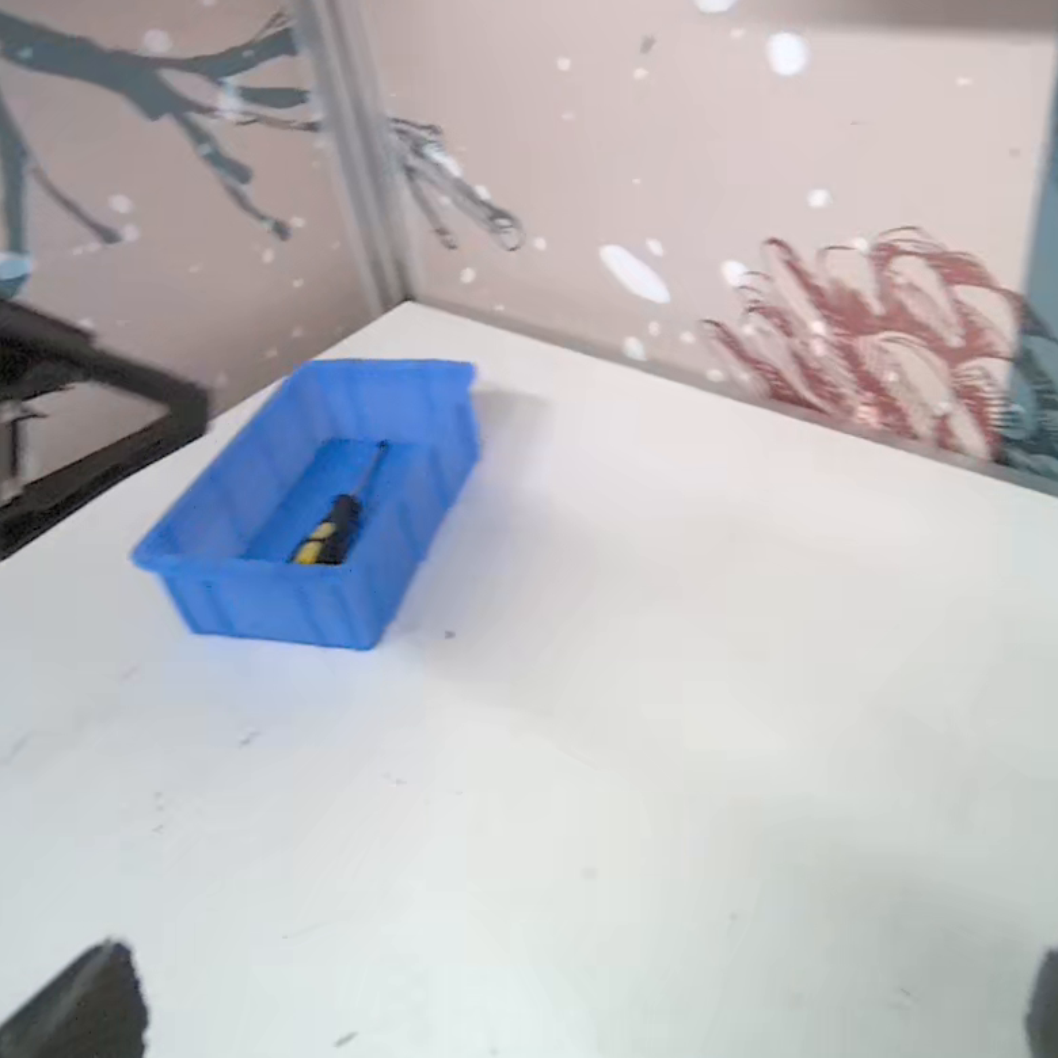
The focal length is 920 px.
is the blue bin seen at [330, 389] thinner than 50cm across Yes
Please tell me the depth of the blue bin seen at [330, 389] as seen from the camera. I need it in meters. ~0.631m
